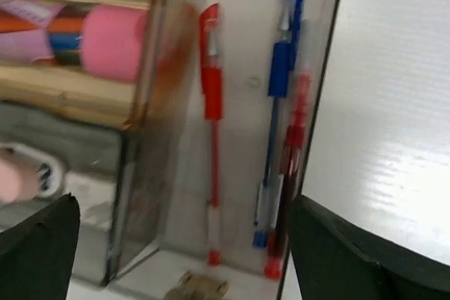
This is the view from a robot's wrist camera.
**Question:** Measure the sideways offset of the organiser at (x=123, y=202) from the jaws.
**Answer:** Something like 0.028 metres to the left.

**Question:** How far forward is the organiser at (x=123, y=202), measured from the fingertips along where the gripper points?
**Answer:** 0.024 metres more.

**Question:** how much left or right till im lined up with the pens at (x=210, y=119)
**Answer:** Should be 0.015 metres to the right.

